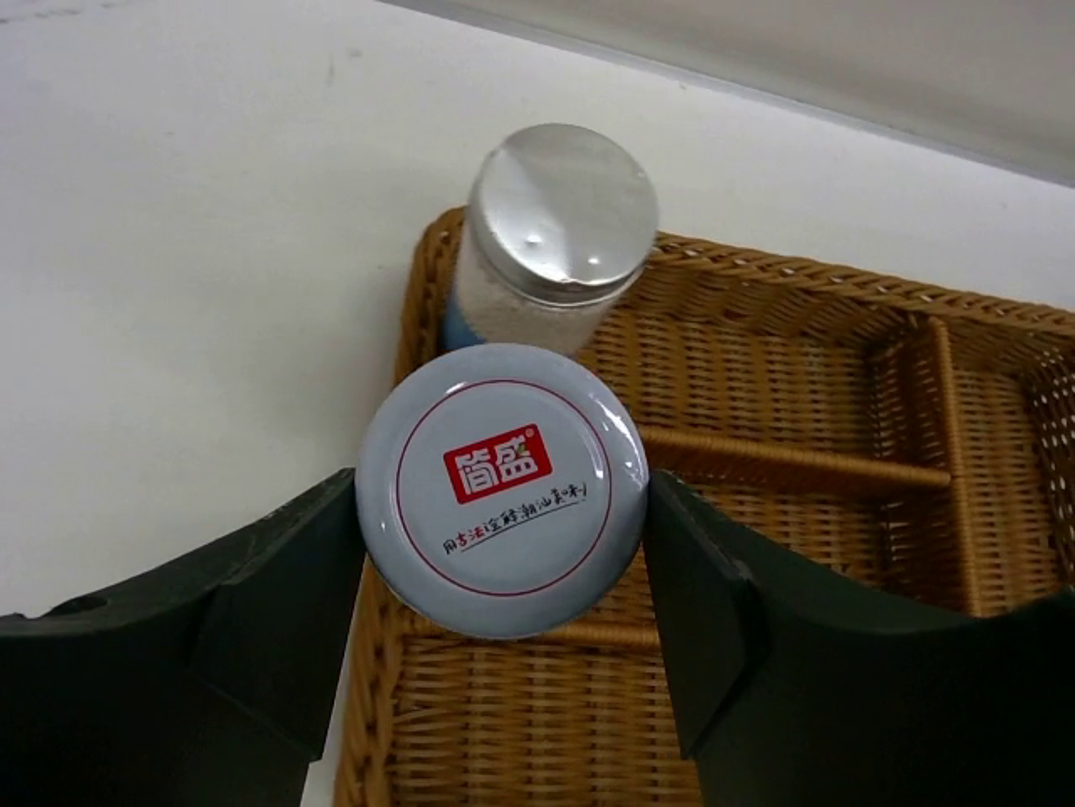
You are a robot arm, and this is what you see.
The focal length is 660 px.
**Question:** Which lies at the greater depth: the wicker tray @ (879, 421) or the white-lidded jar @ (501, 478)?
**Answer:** wicker tray

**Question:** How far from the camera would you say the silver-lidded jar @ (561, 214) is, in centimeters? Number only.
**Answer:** 19.8

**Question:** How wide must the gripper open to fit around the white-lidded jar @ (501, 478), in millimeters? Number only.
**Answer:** 60

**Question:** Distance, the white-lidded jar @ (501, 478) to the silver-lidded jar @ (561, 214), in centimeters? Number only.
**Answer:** 9.7

